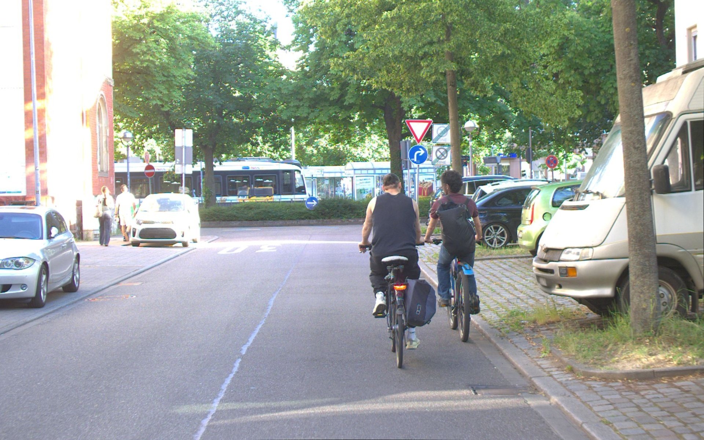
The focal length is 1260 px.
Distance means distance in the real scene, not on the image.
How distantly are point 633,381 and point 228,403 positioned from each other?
3.11 meters

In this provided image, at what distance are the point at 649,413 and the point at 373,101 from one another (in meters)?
48.0

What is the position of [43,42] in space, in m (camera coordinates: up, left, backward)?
(4.72, 8.42, -34.52)

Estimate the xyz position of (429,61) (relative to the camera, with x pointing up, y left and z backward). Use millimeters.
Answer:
(3151, -1642, -25949)

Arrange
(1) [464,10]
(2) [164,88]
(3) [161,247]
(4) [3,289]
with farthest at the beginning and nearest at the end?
(2) [164,88] → (3) [161,247] → (1) [464,10] → (4) [3,289]

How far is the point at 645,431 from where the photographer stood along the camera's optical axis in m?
8.01

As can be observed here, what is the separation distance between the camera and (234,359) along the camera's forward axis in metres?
11.9

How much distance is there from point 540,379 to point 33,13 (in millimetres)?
27036

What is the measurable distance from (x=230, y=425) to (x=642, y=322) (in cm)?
404

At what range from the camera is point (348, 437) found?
8.05m

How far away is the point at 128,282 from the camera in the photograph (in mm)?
22512

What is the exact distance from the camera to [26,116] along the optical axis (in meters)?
34.6

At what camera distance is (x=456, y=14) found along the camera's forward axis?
74.9 feet

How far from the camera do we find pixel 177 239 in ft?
114

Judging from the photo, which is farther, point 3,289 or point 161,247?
point 161,247

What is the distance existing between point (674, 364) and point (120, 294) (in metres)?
11.7

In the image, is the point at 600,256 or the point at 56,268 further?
the point at 56,268

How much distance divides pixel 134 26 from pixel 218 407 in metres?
38.9

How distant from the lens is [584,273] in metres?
12.4

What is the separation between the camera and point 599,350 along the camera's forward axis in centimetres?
1097

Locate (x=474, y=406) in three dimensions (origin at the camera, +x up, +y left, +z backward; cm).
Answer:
(-142, -93, -941)

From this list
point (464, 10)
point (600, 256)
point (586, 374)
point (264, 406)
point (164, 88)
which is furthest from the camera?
point (164, 88)

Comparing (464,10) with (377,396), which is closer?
(377,396)
